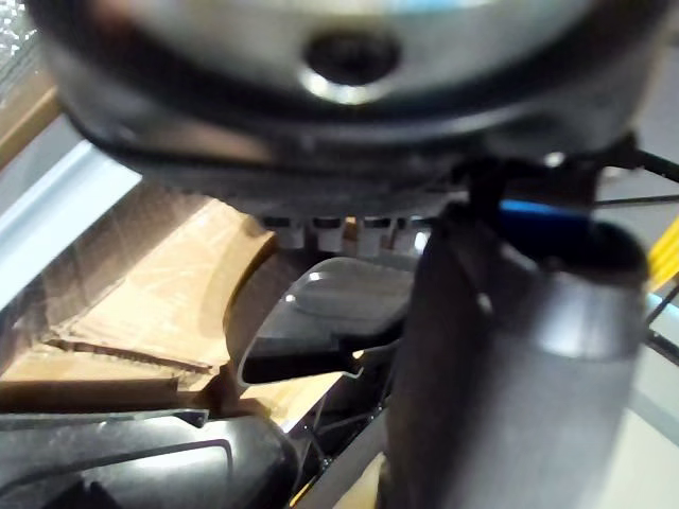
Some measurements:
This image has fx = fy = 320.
Input: Camera-to-pixel column 424, row 203 range, in centimeters?
Output: 6cm or so.
Input: How far is pixel column 206, row 79 from me, looking through this camera, in centimeters?
Output: Around 4cm.
Input: How far back is pixel column 292, row 341 relative to pixel column 300, row 88, as seen by the camera, in centimeters?
Output: About 27cm further away.
Input: Which of these is closer to the viewer: pixel column 219, row 305 or pixel column 578, row 162?
Output: It's pixel column 578, row 162.
